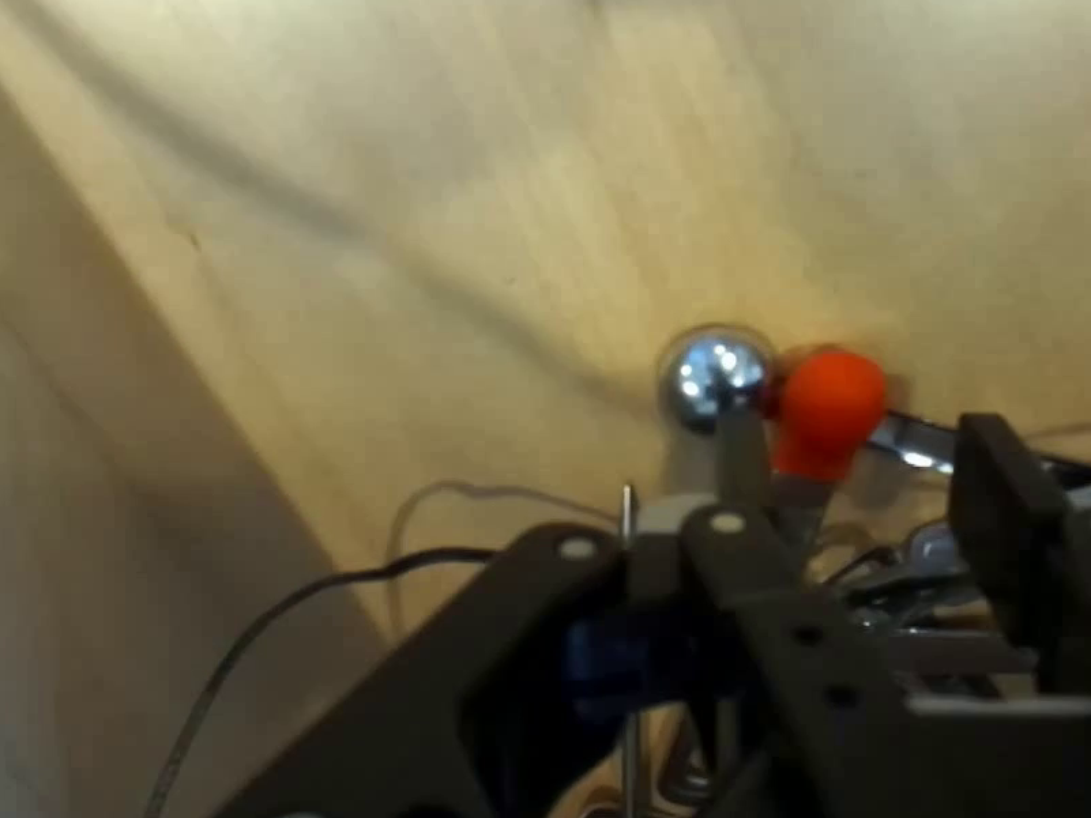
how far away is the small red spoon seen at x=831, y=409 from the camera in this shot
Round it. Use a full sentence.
In this image, the depth of the small red spoon seen at x=831, y=409 is roughly 0.18 m.
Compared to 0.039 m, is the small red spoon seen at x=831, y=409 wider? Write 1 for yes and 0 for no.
0
